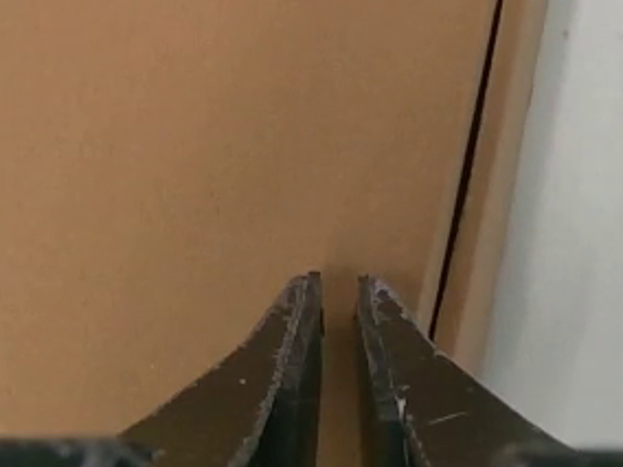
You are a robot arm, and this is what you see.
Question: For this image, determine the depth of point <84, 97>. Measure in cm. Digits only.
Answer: 18.8

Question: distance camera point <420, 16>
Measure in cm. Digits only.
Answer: 17.5

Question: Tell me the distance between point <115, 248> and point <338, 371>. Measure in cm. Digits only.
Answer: 5.3

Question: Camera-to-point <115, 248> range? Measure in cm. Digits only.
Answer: 18.0

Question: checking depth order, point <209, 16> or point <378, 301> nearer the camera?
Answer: point <378, 301>

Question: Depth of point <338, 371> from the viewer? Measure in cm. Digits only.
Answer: 16.6

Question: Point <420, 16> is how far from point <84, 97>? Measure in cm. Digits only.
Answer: 7.5

